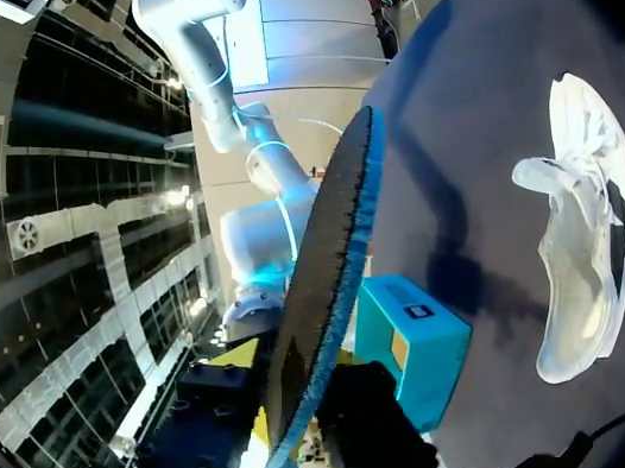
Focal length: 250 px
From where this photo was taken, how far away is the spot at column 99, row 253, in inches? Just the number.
152.8
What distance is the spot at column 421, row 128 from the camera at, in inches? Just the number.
21.0
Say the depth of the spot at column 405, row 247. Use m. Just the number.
0.690
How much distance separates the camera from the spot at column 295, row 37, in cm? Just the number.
180.1
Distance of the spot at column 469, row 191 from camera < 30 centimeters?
no
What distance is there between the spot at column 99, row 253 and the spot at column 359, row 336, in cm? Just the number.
558.4
